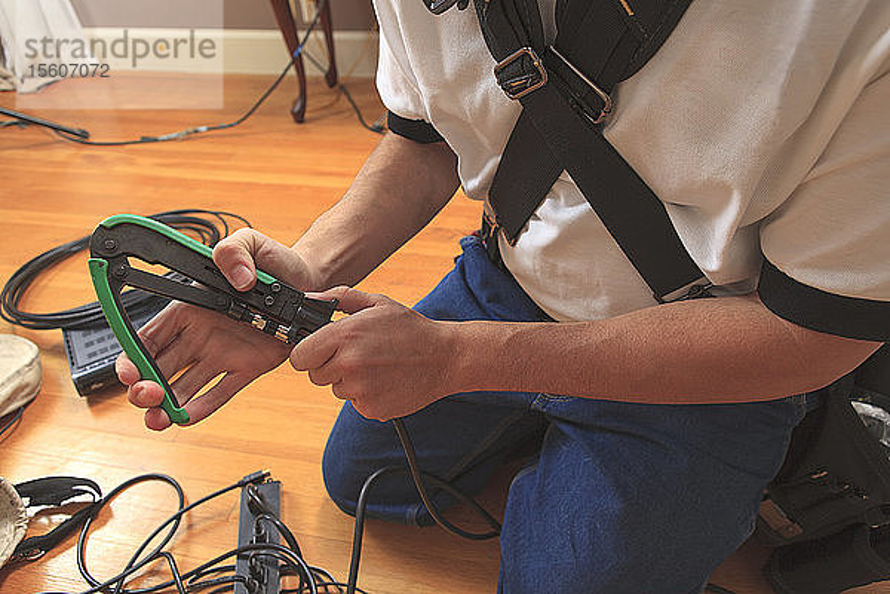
- Along its longest axis, how long is the metal buckle @ <591, 85>? Report lengths in cm.
- 7 cm
- How long does the green handle grip @ <131, 339> measure from end to end? Report lengths in cm.
- 15 cm
